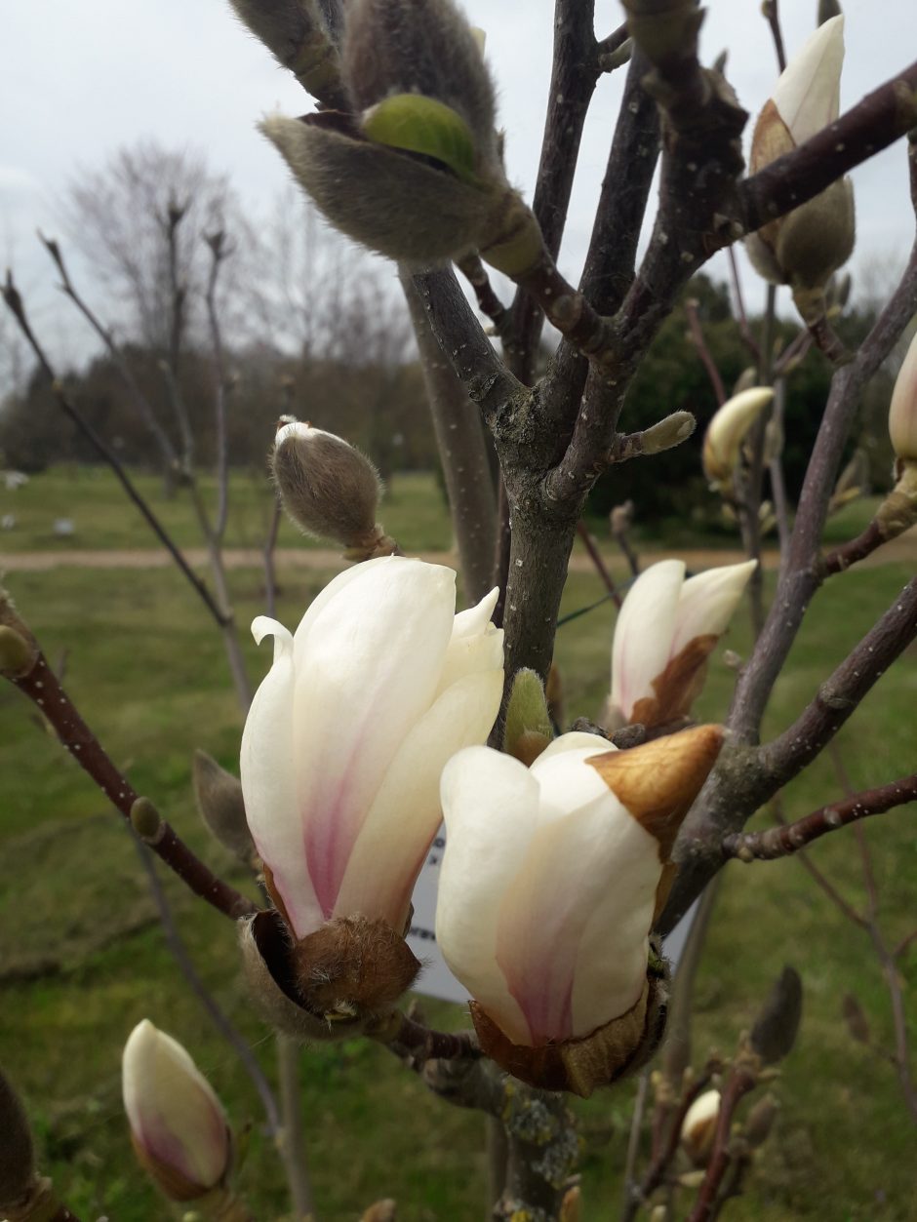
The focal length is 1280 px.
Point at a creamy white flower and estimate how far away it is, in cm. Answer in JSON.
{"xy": [366, 735], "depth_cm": 21.5}
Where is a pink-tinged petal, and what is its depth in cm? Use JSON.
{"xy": [362, 696], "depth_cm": 21.5}
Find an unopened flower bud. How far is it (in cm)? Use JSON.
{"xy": [831, 209], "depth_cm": 30.1}
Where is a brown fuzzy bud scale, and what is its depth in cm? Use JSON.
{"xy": [585, 1051], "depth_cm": 20.9}
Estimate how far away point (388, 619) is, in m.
0.216
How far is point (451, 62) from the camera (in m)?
0.172
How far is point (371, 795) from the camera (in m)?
0.216
